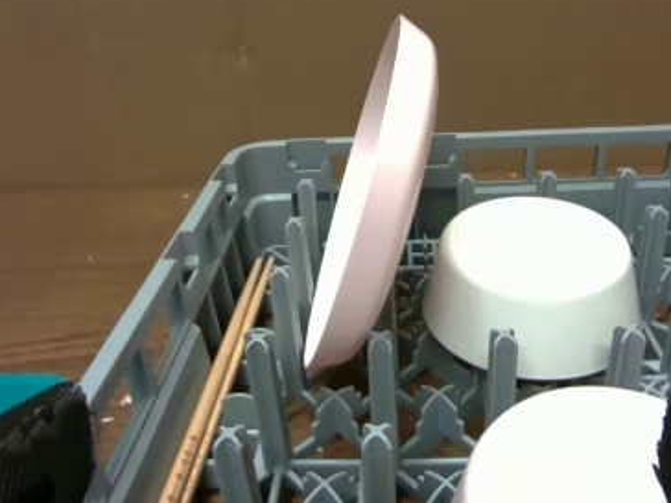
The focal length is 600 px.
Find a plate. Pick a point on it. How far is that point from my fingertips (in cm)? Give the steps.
Where the fingertips would meet: pixel (373, 418), depth ≈ 9.5 cm
Plate: pixel (378, 185), depth ≈ 22.6 cm
Forward = object depth − fingertip depth = 22.6 − 9.5 = 13.1 cm
Right of the fingertips ≈ 0.2 cm
Down from the fingertips ≈ -4.0 cm
Straight-line distance = √(forward² + right² + down²) = √(13.1² + 0.2² + (-4.0)²) = 13.7 cm
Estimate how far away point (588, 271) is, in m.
0.288
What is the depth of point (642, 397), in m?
0.210
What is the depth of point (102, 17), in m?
0.569
